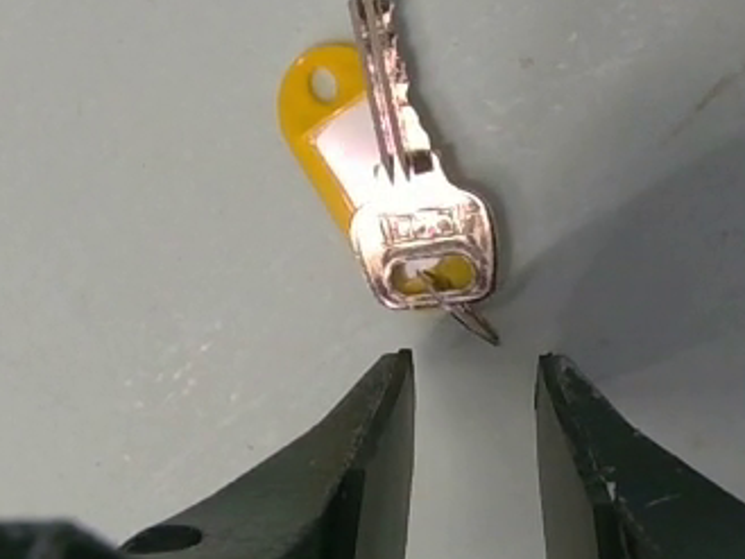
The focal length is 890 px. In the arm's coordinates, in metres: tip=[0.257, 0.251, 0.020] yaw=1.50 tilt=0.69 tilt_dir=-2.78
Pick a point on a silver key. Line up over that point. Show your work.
Silver key: at (417, 220)
Where the gripper would land: (483, 361)
Offset right in the picture ≈ -0.010 m
Offset up in the picture ≈ 0.025 m
Picture right, in the arm's axes = (cos(yaw), sin(yaw)) = (cos(1.50), sin(1.50)) = (0.071, 0.997)
Picture up, in the arm's axes = (-sin(yaw), cos(yaw)) = (-0.997, 0.071)
Move = offset right × picture right + offset up × picture up = -0.010 × (0.071, 0.997) + 0.025 × (-0.997, 0.071) = (-0.026, -0.008) m
Target = tip + move = (0.257, 0.251) + (-0.026, -0.008) = (0.231, 0.243) m
Distance to move = √((-0.026)² + (-0.008)²) = 0.027 m
Already lined up (within 0.02 m)? 0.027 ≥ 0.02, so no
